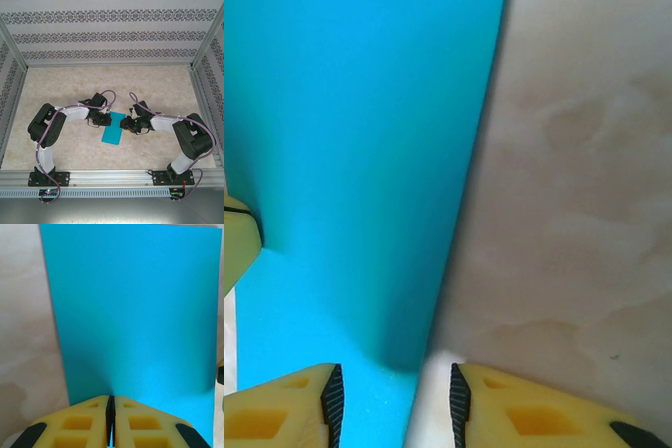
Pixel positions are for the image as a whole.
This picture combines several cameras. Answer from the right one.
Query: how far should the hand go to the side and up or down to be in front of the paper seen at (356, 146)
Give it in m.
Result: Translate 0.010 m to the left and 0.051 m up.
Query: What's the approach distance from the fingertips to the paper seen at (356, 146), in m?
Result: The paper seen at (356, 146) is 0.028 m ahead.
